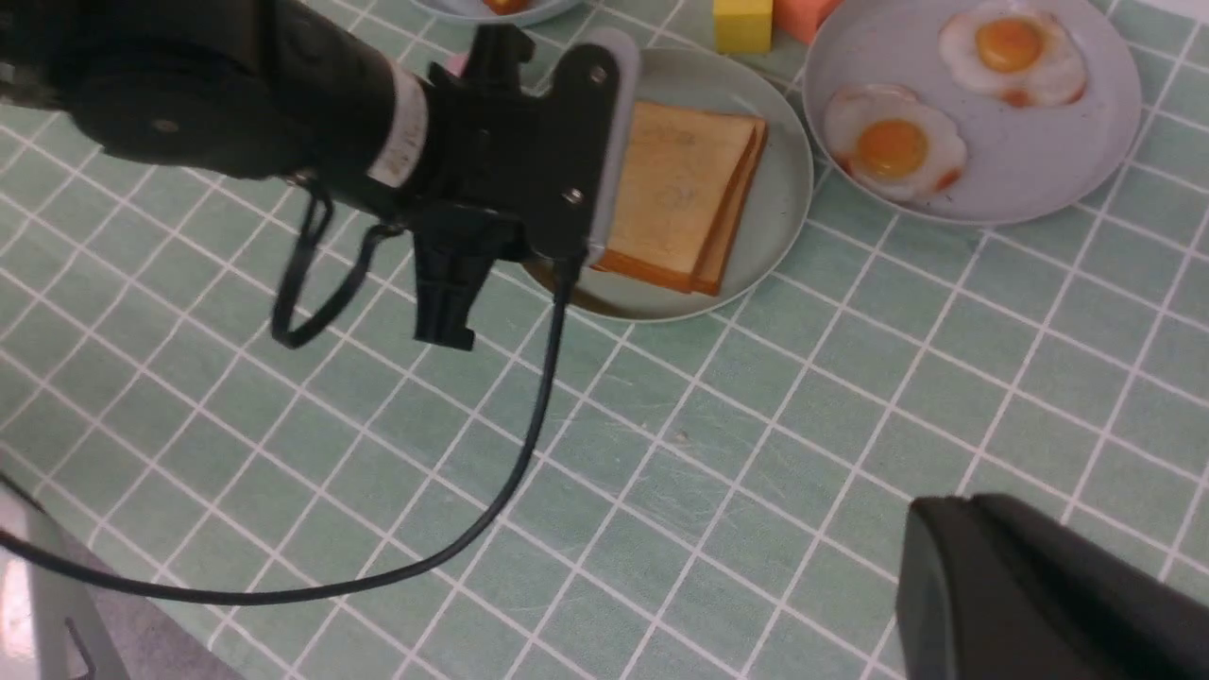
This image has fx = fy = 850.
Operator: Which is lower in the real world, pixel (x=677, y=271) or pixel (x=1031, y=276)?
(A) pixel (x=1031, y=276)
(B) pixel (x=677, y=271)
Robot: (A) pixel (x=1031, y=276)
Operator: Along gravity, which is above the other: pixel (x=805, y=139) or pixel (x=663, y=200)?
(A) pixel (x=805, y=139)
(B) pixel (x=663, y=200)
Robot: (B) pixel (x=663, y=200)
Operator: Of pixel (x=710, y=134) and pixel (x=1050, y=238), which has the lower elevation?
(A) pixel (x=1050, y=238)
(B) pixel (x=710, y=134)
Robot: (A) pixel (x=1050, y=238)
